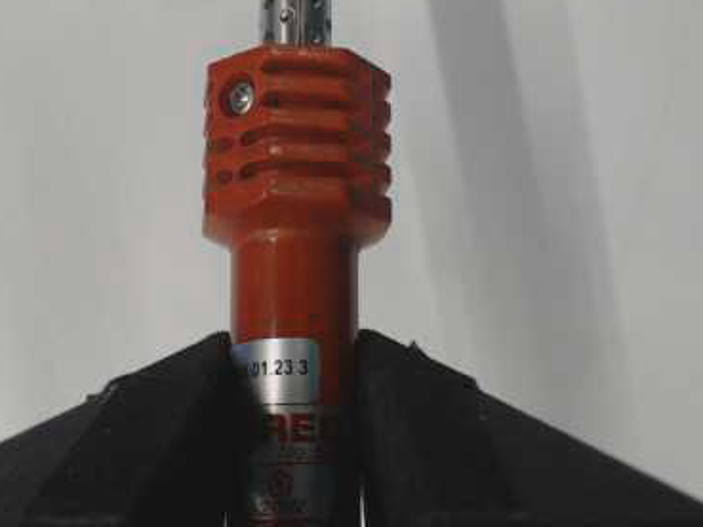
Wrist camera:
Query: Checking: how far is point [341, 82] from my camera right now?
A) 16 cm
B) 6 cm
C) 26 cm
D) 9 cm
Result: A
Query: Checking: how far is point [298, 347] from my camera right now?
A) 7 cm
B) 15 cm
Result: B
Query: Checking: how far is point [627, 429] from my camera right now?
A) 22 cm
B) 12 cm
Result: A
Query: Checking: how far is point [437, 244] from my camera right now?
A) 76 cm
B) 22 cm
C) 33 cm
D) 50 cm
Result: B
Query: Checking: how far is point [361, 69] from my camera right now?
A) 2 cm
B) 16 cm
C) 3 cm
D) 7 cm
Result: B
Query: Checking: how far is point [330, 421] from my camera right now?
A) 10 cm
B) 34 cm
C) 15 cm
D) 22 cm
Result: C
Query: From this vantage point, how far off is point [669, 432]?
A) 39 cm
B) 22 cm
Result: B
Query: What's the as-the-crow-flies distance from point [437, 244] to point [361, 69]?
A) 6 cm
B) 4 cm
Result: A
